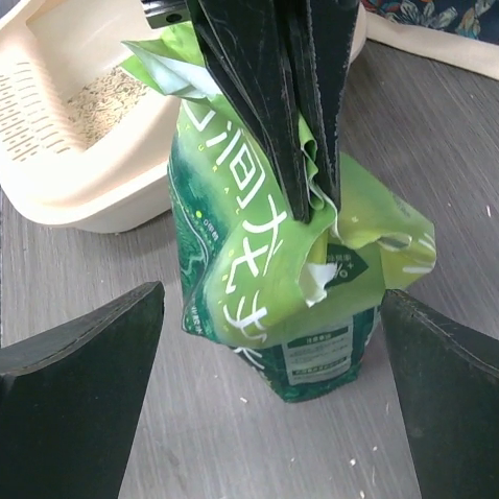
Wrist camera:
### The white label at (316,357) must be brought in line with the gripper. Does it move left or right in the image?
left

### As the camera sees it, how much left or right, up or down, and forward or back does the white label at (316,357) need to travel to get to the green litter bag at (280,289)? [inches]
0.9in left; 2.0in up; 3.5in back

